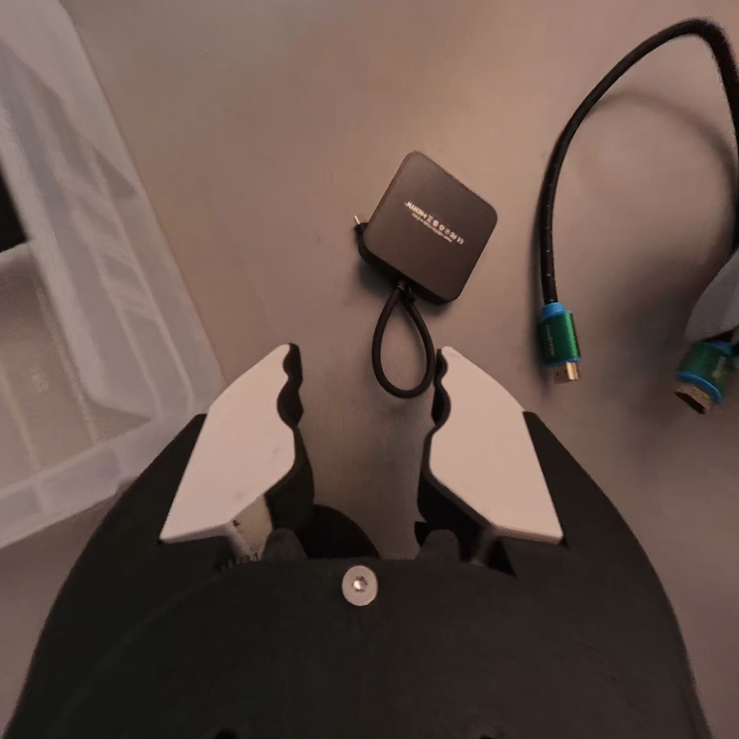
In this picture, how far from the camera is point (726, 470) in mm? Tell me briefly.
The distance from the camera to point (726, 470) is 169 mm.
How far from the camera would you say the free plug near (557, 340) is in mm? Answer in a sentence.
The estimated depth of the free plug near (557, 340) from the camera is 161 mm.
Point (507, 71) vs the held plug near (704, 376), which is nearer the lens? Answer in a sentence.
Between point (507, 71) and the held plug near (704, 376), the one closer to the camera is the held plug near (704, 376).
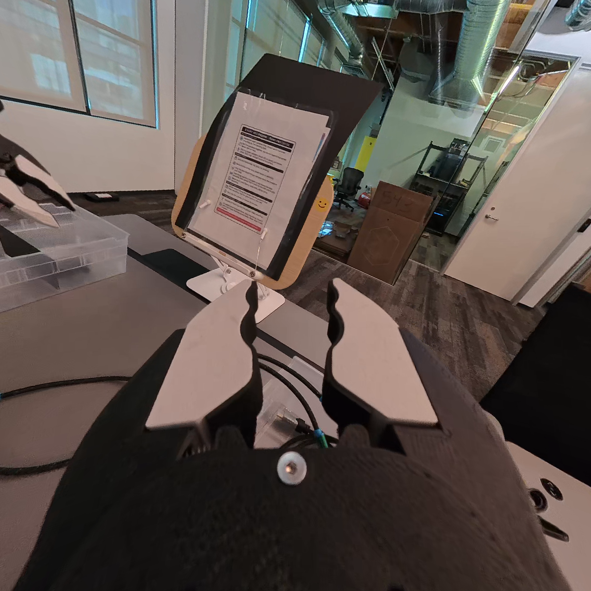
In this picture, how far from the camera is the dark chair near (543, 367) in mm? Answer in a sentence.
The distance from the camera to the dark chair near (543, 367) is 598 mm.
How far from the camera would you say the cardboard box near (390, 236) is in mm? Answer in a sentence.
The estimated depth of the cardboard box near (390, 236) from the camera is 2603 mm.
The printed sheet near (255, 179) vs point (450, 99), which is nearer the lens? Answer in a sentence.
Between the printed sheet near (255, 179) and point (450, 99), the one closer to the camera is the printed sheet near (255, 179).
